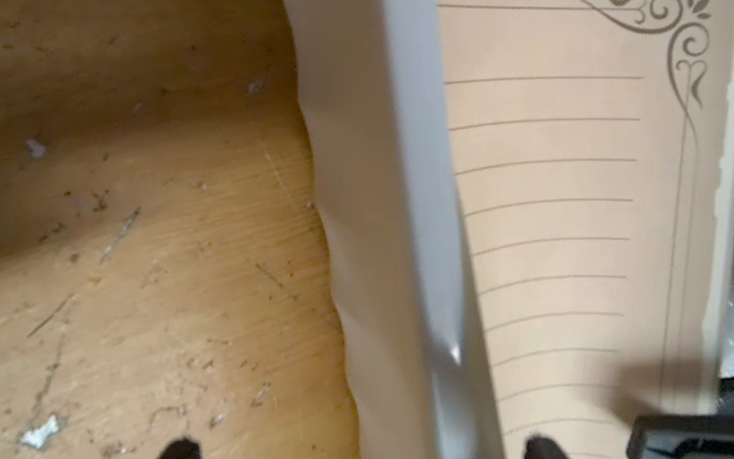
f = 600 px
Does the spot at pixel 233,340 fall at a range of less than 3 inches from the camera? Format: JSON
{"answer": false}

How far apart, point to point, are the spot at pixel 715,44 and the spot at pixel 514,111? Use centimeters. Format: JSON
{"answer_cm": 8.6}

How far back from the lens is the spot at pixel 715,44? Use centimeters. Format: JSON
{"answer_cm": 19.6}

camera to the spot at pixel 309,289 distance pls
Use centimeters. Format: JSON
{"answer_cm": 15.8}

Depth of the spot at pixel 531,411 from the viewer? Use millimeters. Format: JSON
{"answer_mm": 206}

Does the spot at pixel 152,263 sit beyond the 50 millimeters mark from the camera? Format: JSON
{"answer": true}

